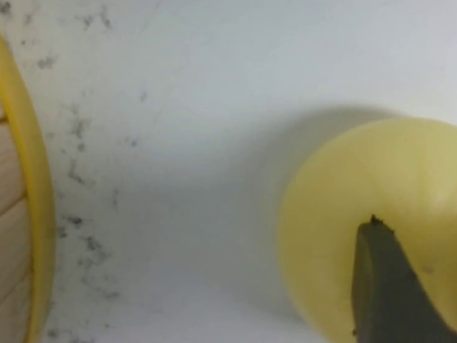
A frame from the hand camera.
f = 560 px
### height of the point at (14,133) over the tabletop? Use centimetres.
Around 1.5 centimeters

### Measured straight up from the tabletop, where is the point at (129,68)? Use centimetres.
Around 0.0 centimeters

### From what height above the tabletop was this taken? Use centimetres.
Around 14.2 centimeters

